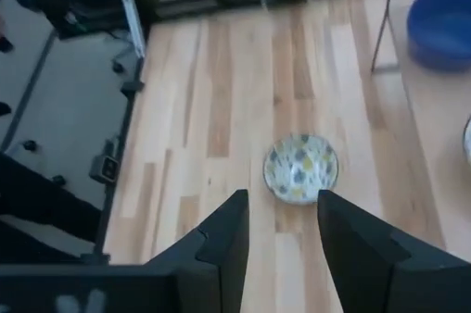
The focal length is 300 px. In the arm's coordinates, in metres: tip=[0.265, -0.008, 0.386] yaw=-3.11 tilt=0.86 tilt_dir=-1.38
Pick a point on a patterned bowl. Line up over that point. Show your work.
Patterned bowl: pixel (301, 159)
Going straight down, the gripper lands at: (307, 281)
Offset right in the image: about 0.004 m
Offset up in the image: about 0.194 m
Image right, in the arm's axes = (cos(yaw), sin(yaw)) = (cos(-3.11), sin(-3.11)) = (-1.000, -0.032)
Image up, in the arm's axes = (-sin(yaw), cos(yaw)) = (0.032, -1.000)
Move = offset right * image right + offset up * image up = 0.004 * (-1.000, -0.032) + 0.194 * (0.032, -1.000) = (0.002, -0.194) m
Target = tip + move = (0.265, -0.008) + (0.002, -0.194) = (0.267, -0.202) m
Length of the move = sqrt(0.002^2 + (-0.194)^2) = 0.194 m
Lined up already (within 0.02 m)? 0.194 >= 0.02, so no
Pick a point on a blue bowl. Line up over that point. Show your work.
Blue bowl: pixel (464, 17)
Going straight down, the gripper lands at: (307, 281)
Offset right in the image: about 0.236 m
Offset up in the image: about 0.311 m
Image right, in the arm's axes = (cos(yaw), sin(yaw)) = (cos(-3.11), sin(-3.11)) = (-1.000, -0.032)
Image up, in the arm's axes = (-sin(yaw), cos(yaw)) = (0.032, -1.000)
Move = offset right * image right + offset up * image up = 0.236 * (-1.000, -0.032) + 0.311 * (0.032, -1.000) = (-0.226, -0.319) m
Target = tip + move = (0.265, -0.008) + (-0.226, -0.319) = (0.039, -0.327) m
Length of the move = sqrt((-0.226)^2 + (-0.319)^2) = 0.391 m
Lined up already (within 0.02 m)? 0.391 >= 0.02, so no
